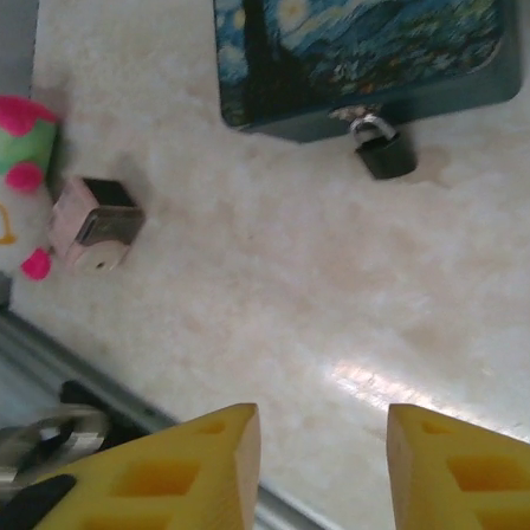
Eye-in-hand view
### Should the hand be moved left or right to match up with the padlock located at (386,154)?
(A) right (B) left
A

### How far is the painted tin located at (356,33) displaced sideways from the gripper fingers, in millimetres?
right by 19 millimeters

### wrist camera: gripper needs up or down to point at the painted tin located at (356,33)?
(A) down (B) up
B

